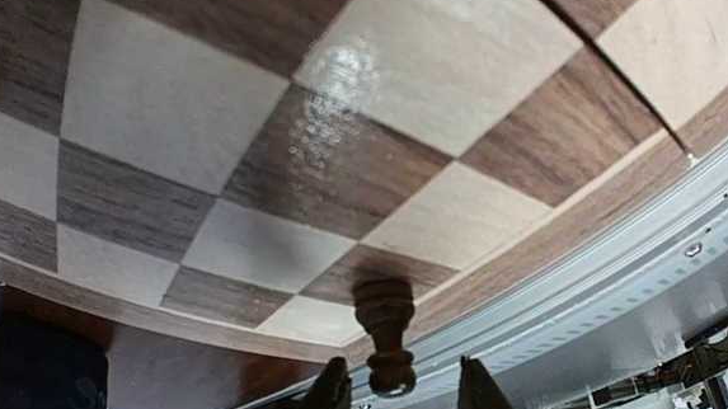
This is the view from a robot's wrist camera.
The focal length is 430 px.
(1) Along the approach vector, what's the offset from the TCP to the dark brown chessmen?
Solution: about 1.3 cm
(2) left/right + up/down from the tool axis to the dark brown chessmen
Solution: left by 0.5 cm / up by 1.1 cm
